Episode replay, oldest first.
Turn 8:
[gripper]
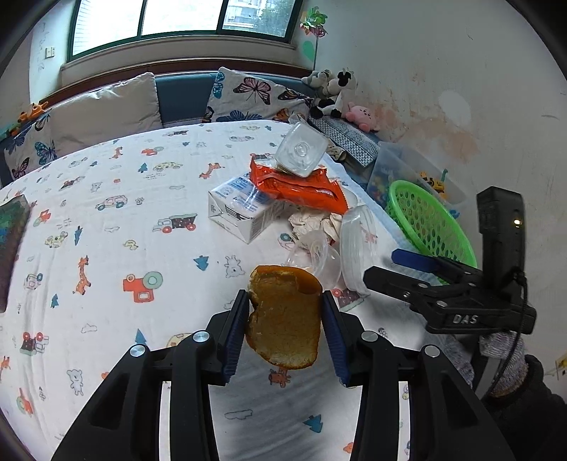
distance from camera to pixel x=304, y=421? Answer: 13.6 centimetres
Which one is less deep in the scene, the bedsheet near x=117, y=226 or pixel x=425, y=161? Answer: The bedsheet near x=117, y=226
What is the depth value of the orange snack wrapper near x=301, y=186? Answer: 22.2 centimetres
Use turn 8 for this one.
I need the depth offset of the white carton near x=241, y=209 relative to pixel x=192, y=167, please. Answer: -10.3 centimetres
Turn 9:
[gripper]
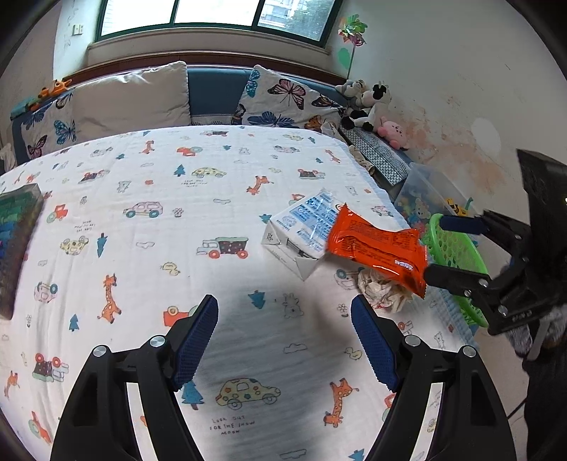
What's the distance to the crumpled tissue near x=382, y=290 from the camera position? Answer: 20.3 centimetres
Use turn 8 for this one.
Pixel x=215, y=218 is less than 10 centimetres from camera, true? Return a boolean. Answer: False
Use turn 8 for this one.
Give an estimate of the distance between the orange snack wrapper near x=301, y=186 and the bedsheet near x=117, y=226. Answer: 23.2 centimetres
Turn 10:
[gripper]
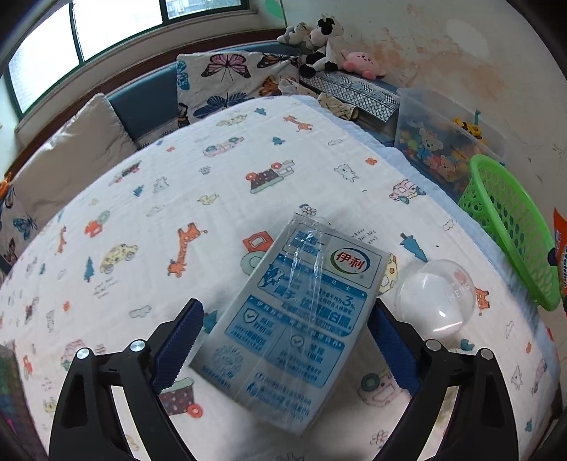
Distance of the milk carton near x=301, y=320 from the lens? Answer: 9.7 centimetres
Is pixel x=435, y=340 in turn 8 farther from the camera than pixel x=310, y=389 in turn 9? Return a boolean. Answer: True
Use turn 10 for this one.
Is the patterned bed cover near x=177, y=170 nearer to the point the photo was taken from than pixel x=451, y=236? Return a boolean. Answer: False
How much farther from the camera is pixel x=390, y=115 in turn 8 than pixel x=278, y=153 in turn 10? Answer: 75.6 centimetres
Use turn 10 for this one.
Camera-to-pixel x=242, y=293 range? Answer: 10.6 centimetres
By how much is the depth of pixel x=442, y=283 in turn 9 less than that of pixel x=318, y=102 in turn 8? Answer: 106.0 centimetres
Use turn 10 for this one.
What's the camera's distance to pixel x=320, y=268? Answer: 11.1 centimetres
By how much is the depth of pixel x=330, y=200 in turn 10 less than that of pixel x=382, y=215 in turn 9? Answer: 16.0 centimetres
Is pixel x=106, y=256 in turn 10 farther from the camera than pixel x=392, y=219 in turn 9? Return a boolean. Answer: False
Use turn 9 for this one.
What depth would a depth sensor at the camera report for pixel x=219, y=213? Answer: 25.9 centimetres
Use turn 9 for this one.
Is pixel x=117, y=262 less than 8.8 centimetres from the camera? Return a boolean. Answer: False
